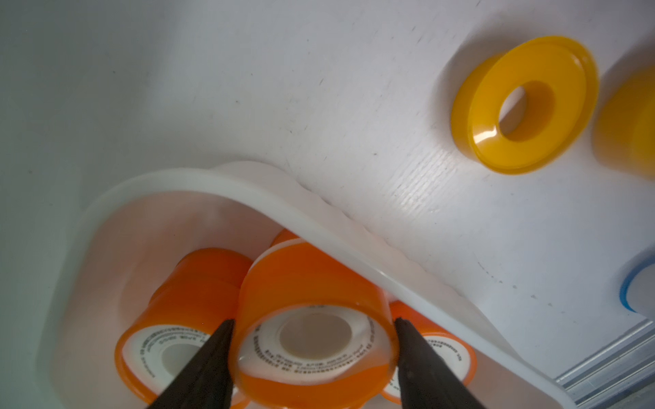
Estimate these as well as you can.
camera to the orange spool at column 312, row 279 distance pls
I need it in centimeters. 7.5 cm
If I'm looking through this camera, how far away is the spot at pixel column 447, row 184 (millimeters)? 136 mm
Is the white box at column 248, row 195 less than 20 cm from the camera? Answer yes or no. Yes
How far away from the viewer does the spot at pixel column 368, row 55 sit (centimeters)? 11.2 cm
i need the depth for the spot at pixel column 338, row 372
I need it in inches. 3.7 in
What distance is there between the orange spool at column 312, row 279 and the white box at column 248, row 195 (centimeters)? 3.2 cm
